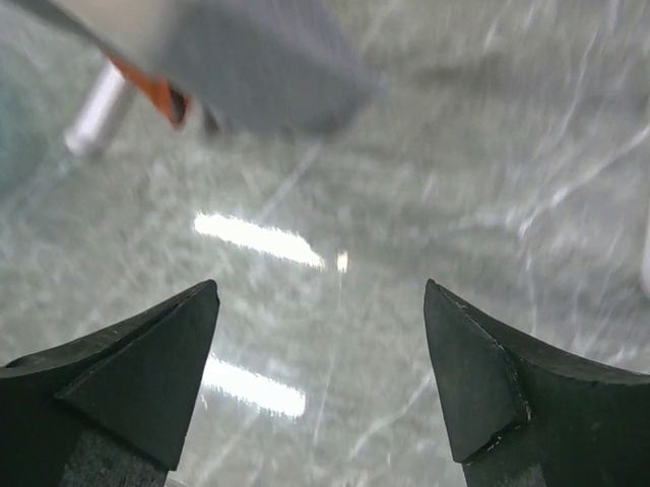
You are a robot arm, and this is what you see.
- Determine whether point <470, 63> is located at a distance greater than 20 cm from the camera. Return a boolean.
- true
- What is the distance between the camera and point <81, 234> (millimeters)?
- 465 mm
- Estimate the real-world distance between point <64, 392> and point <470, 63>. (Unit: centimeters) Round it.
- 45 cm
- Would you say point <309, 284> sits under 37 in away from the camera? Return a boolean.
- true
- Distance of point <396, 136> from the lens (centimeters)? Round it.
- 41 cm
